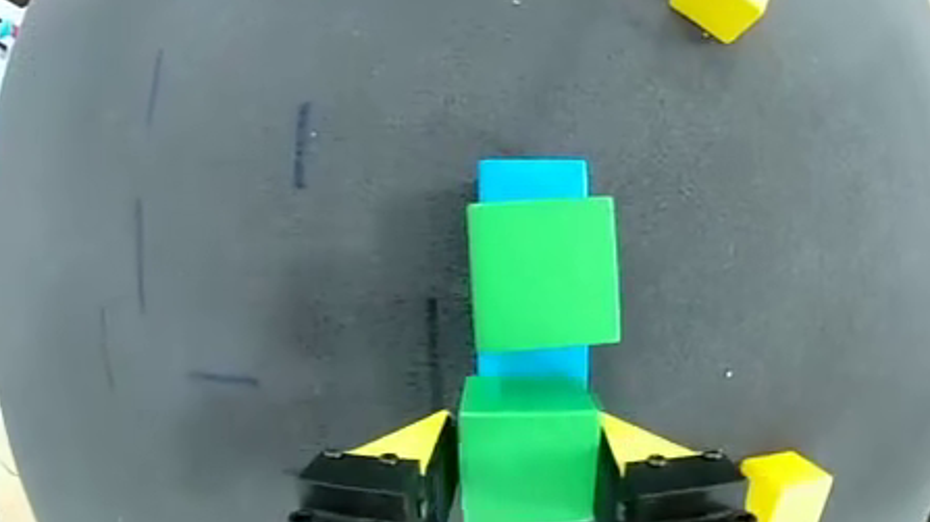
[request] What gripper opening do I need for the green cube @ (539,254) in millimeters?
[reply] Approx. 29 millimeters.
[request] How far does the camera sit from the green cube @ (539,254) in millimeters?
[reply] Approx. 86 millimeters.
